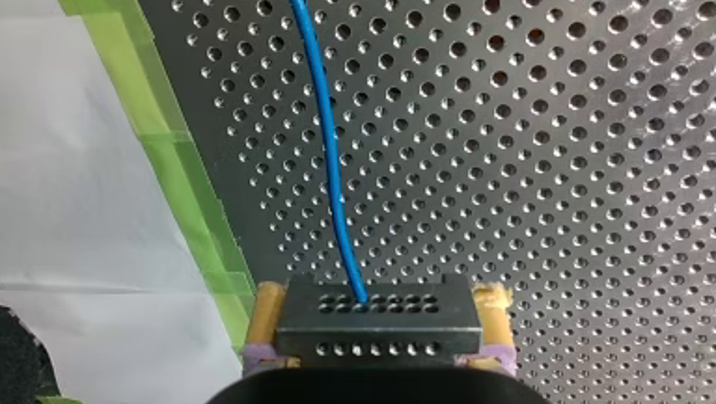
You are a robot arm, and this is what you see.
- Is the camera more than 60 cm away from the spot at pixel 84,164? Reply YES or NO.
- NO
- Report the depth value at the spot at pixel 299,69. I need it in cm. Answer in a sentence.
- The distance from the camera to the spot at pixel 299,69 is 33.3 cm.
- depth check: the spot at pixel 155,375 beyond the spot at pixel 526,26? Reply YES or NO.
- YES
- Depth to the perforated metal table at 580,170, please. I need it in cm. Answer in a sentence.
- The camera is separated from the perforated metal table at 580,170 by 33.5 cm.
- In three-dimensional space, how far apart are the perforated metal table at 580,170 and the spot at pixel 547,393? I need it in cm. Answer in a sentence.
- As the crow flies, the perforated metal table at 580,170 to the spot at pixel 547,393 is 22.5 cm.
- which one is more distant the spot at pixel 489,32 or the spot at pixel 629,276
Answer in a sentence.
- Between the spot at pixel 489,32 and the spot at pixel 629,276, the greater distance from the camera belongs to the spot at pixel 629,276.
